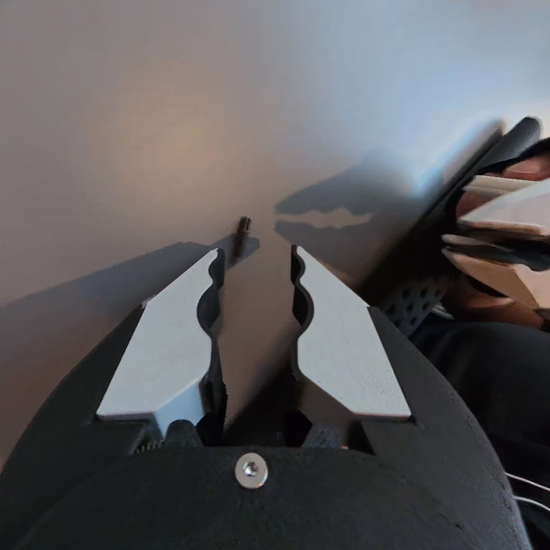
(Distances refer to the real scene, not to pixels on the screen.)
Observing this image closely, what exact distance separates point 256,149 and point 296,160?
1.11 inches

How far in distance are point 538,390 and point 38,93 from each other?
42.8cm

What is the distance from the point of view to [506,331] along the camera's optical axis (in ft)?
1.12

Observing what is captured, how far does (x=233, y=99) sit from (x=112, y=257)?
0.317 ft

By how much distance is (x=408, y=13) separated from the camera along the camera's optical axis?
0.584 ft

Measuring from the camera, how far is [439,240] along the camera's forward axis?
0.25 m

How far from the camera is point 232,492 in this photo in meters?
0.05

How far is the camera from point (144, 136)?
120 mm

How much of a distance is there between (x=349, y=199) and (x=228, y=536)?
0.20 metres

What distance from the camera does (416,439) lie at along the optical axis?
0.06 meters

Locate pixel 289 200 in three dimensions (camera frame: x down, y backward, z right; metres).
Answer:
(-0.047, -0.174, 0.008)

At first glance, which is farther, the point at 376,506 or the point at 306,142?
the point at 306,142

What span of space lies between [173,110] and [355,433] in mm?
140

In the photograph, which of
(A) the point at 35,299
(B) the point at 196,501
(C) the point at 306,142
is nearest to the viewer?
(B) the point at 196,501

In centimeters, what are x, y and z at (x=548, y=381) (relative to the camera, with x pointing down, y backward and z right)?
(10.3, -29.0, 26.5)

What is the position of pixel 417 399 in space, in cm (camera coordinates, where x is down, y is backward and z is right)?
(2.9, -6.8, 3.3)

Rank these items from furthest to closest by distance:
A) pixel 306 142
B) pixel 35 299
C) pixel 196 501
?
pixel 306 142 > pixel 35 299 > pixel 196 501

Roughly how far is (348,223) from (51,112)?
17.8 centimetres

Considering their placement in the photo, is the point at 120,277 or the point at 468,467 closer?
the point at 468,467

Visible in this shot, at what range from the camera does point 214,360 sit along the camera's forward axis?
0.07 meters

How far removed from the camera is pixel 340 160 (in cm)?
18.8

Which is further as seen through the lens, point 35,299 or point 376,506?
point 35,299

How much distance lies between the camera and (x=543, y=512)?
0.749 feet
